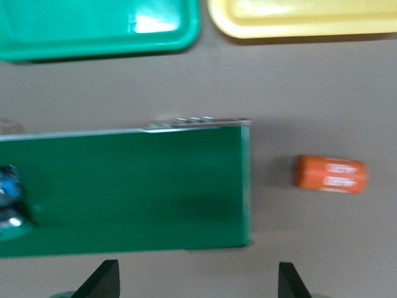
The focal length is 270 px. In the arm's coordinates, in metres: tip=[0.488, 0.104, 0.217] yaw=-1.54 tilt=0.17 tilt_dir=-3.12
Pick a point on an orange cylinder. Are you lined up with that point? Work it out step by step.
Orange cylinder: pixel (331, 173)
Where the gripper would land: (208, 185)
Offset right in the picture ≈ 0.155 m
Offset up in the picture ≈ 0.000 m
Picture right, in the arm's axes = (cos(yaw), sin(yaw)) = (cos(-1.54), sin(-1.54)) = (0.031, -1.000)
Picture up, in the arm's axes = (-sin(yaw), cos(yaw)) = (1.000, 0.031)
Move = offset right × picture right + offset up × picture up = 0.155 × (0.031, -1.000) + 0.000 × (1.000, 0.031) = (0.005, -0.155) m
Goal = tip + move = (0.488, 0.104) + (0.005, -0.155) = (0.493, -0.051) m
Length of the move = √(0.005² + (-0.155)²) = 0.155 m
Lined up (within 0.02 m)? 0.155 ≥ 0.02, so no
